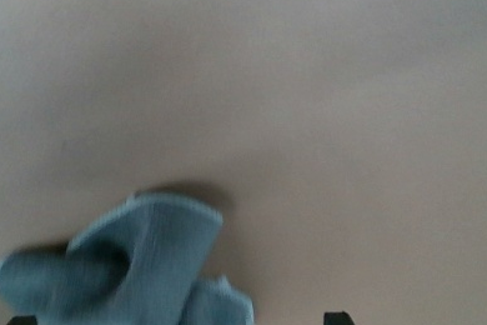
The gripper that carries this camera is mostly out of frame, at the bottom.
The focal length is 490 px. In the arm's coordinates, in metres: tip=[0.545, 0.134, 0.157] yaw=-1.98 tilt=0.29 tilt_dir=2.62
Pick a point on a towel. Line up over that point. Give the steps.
Towel: pixel (125, 300)
Going straight down, the gripper lands at: (204, 137)
Offset right in the image ≈ -0.048 m
Offset up in the image ≈ -0.084 m
Image right, in the arm's axes = (cos(yaw), sin(yaw)) = (cos(-1.98), sin(-1.98)) = (-0.398, -0.917)
Image up, in the arm's axes = (-sin(yaw), cos(yaw)) = (0.917, -0.398)
Move = offset right · image right + offset up · image up = -0.048 · (-0.398, -0.917) + (-0.084) · (0.917, -0.398) = (-0.058, 0.077) m
New position = tip + move = (0.545, 0.134) + (-0.058, 0.077) = (0.487, 0.211) m
Distance to move = √((-0.058)² + 0.077²) = 0.096 m
Already lined up (within 0.02 m)? 0.096 ≥ 0.02, so no
